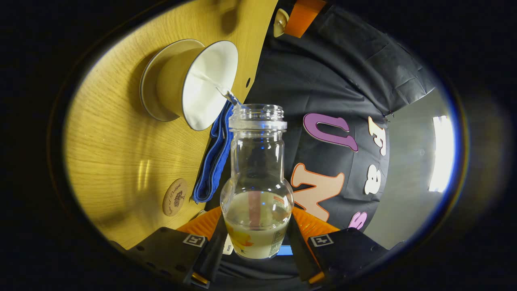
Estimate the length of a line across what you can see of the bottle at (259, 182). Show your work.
True size ≈ 5.0 cm
Endpoints: (226, 182), (288, 182)
Size in the image = 288 − 226 = 62 px
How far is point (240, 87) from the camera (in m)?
0.47
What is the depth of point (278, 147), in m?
0.09
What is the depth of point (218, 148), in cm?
33.2
